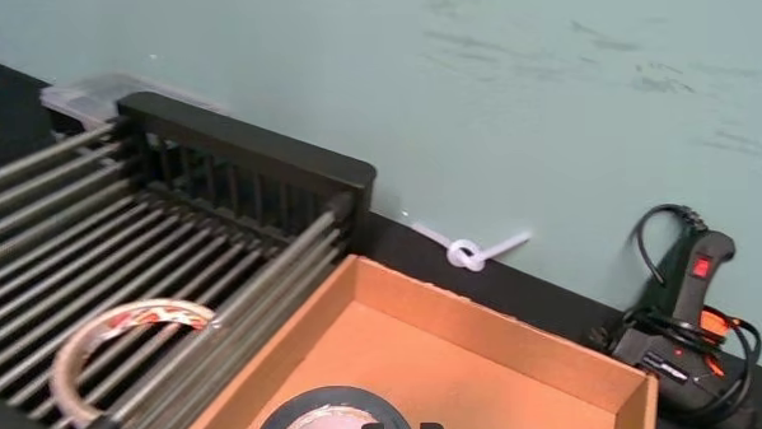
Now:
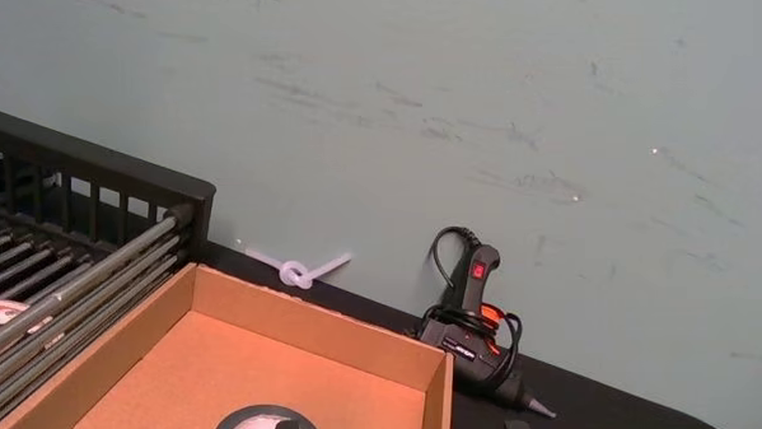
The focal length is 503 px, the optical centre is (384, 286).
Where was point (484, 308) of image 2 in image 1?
[705, 315]
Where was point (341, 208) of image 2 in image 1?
[521, 180]
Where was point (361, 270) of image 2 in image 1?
[543, 248]
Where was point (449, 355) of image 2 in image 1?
[652, 379]
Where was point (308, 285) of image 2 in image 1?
[480, 267]
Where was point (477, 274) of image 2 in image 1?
[699, 271]
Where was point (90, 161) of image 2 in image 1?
[254, 150]
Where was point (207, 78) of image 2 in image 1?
[369, 37]
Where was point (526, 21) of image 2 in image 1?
out of view
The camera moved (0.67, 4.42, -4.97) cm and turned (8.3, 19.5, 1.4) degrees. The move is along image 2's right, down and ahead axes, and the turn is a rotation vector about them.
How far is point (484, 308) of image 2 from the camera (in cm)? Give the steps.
In image 1: (705, 315)
Lens distortion: small
Corrected for the turn = (705, 315) rotated by (-8.3, -19.5, -1.4) degrees = (505, 376)
Disparity in y = 376 − 308 = 68 px
Pixels from centre = 376 − 286 = 90 px
Depth = (focal length × move down − pixels from centre × move ahead) / disparity = (503 × 4.42 − 90 × (-4.97)) / 68 = (2223.26 − (-447.3)) / 68 = 2670.56 / 68 = 39.3 cm
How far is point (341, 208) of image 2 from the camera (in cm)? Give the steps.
In image 1: (521, 180)
Lens distortion: small
Corrected for the turn = (521, 180) rotated by (-8.3, -19.5, -1.4) degrees = (344, 256)
Disparity in y = 256 − 208 = 48 px
Pixels from centre = 256 − 286 = -30 px
Depth = (focal length × move down − pixels from centre × move ahead) / disparity = (503 × 4.42 − (-30) × (-4.97)) / 48 = (2223.26 − 149.1) / 48 = 2074.16 / 48 = 43.2 cm
